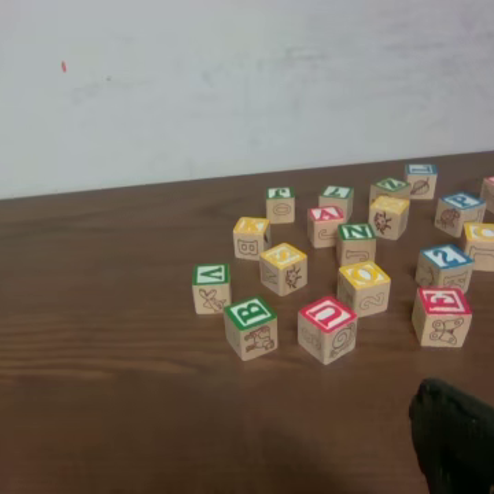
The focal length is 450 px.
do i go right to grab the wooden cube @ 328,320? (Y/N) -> Y
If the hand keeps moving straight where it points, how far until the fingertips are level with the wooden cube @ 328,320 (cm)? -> 18.3 centimeters in the pointing direction.
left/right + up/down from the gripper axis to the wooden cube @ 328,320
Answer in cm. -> Go 9.4 centimeters right and 10.8 centimeters down.
